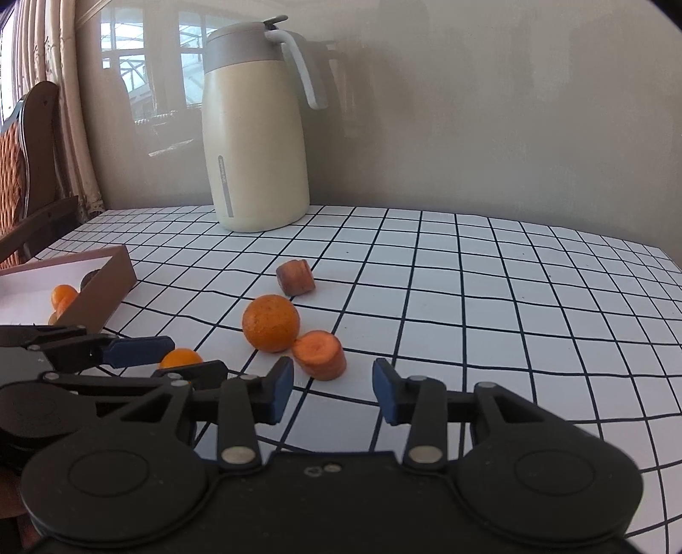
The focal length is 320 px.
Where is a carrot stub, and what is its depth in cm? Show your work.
Pixel: (318, 350)
Edges: (306, 334), (336, 378)
Size in the image = sqrt((336 - 306)^2 + (378 - 334)^2) = 53 px
Actual size ≈ 3.3 cm
Depth = focal length * actual size / size in the image = 320 * 3.3 / 53 = 19.9 cm
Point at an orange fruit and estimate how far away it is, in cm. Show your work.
Pixel: (271, 322)
Edges: (271, 294), (271, 352)
Size in the image = 352 - 294 = 58 px
Actual size ≈ 3.9 cm
Depth = focal length * actual size / size in the image = 320 * 3.9 / 58 = 21.5 cm
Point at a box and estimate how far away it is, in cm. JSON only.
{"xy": [102, 302], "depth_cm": 25.0}
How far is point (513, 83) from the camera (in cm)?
30.7
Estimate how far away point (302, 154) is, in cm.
38.4
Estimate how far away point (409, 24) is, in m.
0.31
